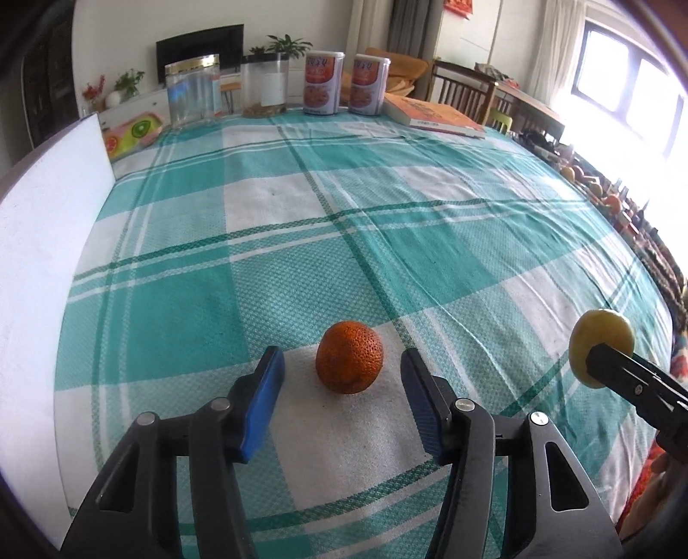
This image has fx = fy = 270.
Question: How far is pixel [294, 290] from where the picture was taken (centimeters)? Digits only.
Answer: 15.1

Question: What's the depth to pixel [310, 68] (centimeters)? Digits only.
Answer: 32.2

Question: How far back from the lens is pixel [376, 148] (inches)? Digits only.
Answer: 11.9

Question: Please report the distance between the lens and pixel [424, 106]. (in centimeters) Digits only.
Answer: 43.7

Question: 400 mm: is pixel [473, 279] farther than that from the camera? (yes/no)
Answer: no

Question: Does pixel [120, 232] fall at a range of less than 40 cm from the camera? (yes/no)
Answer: yes

